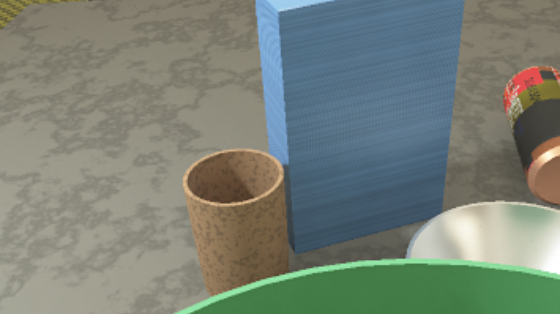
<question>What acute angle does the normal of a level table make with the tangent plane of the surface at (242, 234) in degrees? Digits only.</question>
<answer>1</answer>
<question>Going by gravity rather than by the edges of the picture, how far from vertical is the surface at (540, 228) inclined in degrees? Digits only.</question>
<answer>34</answer>
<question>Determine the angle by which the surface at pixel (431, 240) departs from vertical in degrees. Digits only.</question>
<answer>32</answer>
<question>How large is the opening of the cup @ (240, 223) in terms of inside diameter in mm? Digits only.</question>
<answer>57</answer>
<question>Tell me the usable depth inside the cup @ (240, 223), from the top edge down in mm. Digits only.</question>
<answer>77</answer>
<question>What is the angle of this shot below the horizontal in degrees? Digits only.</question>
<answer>32</answer>
